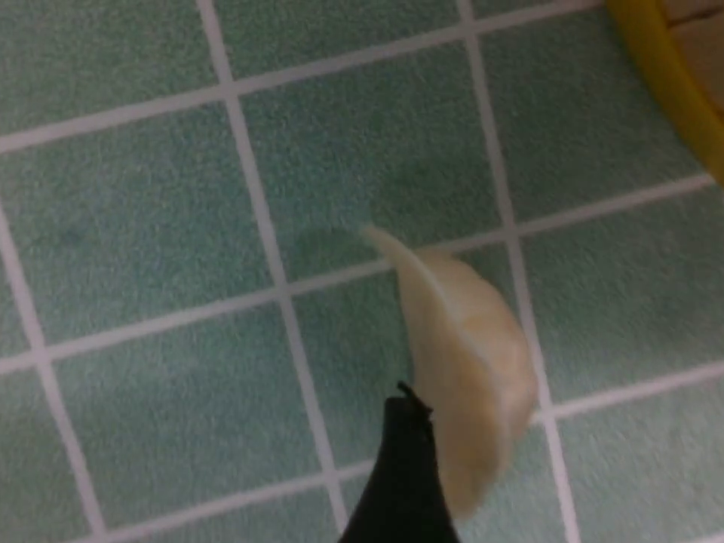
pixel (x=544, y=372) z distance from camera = 0.152 metres
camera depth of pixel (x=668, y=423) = 0.160 metres
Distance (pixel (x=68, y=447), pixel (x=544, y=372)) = 0.102 metres
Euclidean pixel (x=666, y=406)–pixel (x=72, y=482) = 0.131 metres
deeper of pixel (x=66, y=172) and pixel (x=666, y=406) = pixel (x=666, y=406)
